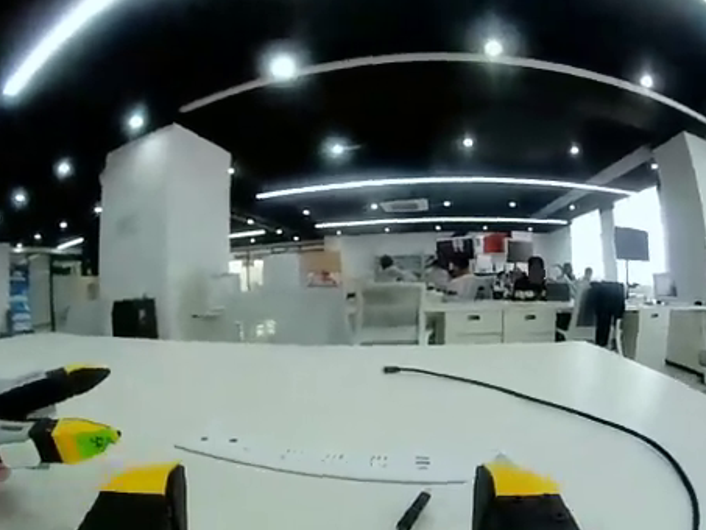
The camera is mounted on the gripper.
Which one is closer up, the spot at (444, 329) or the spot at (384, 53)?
The spot at (444, 329)
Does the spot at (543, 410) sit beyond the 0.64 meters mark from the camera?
No
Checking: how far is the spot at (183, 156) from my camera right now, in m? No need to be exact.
2.7 meters
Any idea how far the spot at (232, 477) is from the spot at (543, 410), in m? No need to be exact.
0.4 meters
